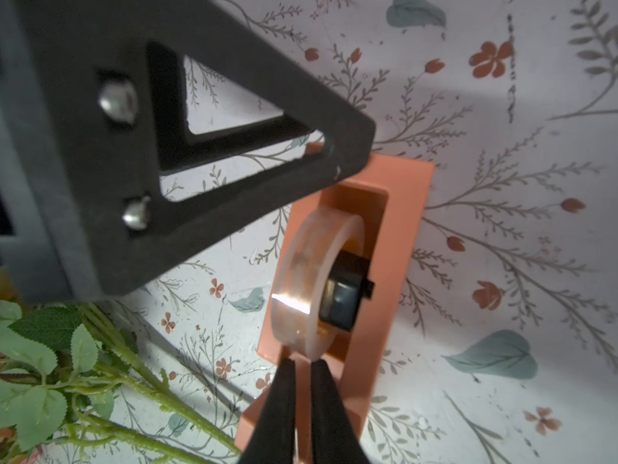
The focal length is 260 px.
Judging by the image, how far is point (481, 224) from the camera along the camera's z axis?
12.0cm

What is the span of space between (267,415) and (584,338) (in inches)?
5.01

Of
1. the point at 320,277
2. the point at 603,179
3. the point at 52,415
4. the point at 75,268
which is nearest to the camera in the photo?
the point at 75,268

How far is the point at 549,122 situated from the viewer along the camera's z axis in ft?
0.367

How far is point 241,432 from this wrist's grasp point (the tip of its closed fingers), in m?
0.042

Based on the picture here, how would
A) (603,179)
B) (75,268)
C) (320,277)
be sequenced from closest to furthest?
(75,268), (320,277), (603,179)

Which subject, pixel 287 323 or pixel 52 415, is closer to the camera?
pixel 287 323

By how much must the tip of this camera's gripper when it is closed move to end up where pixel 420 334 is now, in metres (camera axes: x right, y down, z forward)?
(0.056, -0.002, 0.033)

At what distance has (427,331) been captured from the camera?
128mm

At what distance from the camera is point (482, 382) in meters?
0.119

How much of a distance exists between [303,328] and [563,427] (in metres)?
0.119

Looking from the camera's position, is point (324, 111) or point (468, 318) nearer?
point (324, 111)

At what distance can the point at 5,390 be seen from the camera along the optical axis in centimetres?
17.9

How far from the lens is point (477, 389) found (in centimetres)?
12.0

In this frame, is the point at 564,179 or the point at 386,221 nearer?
the point at 386,221

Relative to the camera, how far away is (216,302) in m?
0.179

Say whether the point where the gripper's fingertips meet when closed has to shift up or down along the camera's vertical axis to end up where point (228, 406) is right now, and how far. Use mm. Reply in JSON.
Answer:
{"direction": "down", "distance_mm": 59}

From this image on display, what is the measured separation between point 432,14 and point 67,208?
16.8cm

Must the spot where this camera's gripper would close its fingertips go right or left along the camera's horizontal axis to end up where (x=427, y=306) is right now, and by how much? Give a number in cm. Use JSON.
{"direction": "right", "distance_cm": 5.9}

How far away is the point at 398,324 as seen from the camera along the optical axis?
13.3 cm

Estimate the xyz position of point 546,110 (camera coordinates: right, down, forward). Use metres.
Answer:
(0.102, -0.049, 0.112)

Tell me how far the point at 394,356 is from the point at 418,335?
1.6 centimetres

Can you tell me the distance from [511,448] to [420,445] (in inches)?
1.47

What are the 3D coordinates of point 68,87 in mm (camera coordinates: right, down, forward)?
(-37, -21, 39)

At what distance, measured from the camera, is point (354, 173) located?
0.083 m

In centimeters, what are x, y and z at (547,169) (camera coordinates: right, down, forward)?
(10.2, -2.5, 11.2)

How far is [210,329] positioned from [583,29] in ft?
0.797
